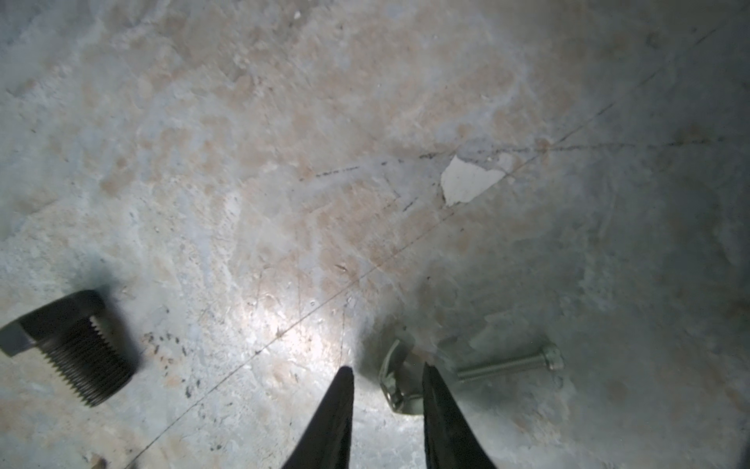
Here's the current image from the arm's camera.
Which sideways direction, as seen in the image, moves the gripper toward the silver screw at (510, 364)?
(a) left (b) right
b
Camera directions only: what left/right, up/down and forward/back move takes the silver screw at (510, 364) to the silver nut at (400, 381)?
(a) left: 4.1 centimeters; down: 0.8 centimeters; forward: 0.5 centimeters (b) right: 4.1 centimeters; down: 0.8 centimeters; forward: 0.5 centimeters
a
